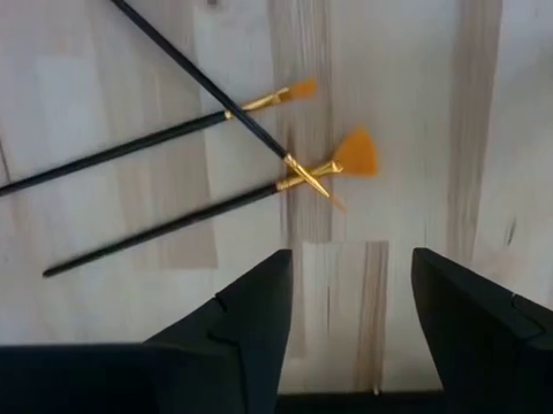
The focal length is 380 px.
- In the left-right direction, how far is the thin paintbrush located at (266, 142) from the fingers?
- left: 3.7cm
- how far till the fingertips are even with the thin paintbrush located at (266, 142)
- about 7.4cm
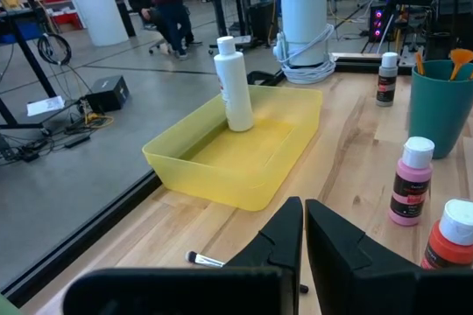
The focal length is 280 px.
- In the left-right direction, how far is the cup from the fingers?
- right: 19.8cm
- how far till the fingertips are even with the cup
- about 26.4cm
